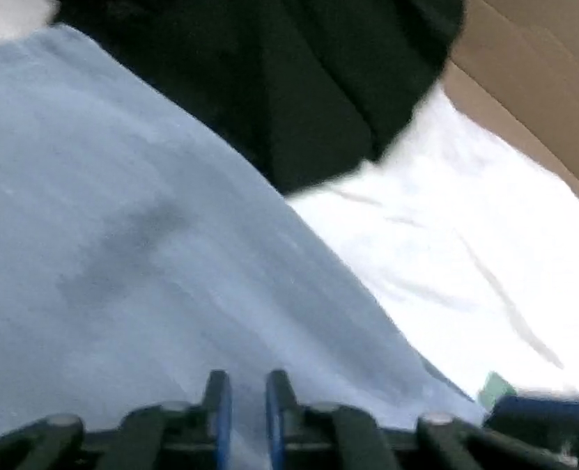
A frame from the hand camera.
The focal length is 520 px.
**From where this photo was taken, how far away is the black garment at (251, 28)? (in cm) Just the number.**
25.8

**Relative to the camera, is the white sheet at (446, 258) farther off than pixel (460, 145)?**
No.

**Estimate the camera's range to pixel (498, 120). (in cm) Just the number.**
52.0

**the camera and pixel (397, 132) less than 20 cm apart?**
No.

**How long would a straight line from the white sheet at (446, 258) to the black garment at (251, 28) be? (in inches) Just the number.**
6.5

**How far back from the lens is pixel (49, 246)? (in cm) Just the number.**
15.4

